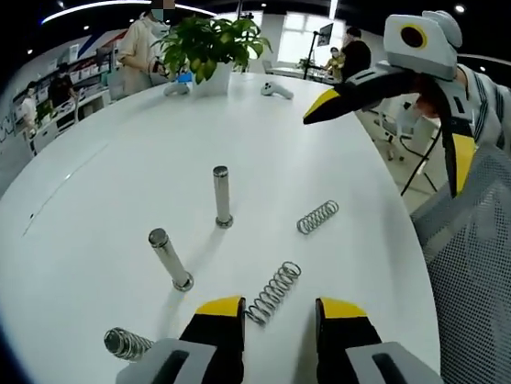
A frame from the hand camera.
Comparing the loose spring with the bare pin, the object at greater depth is the loose spring.
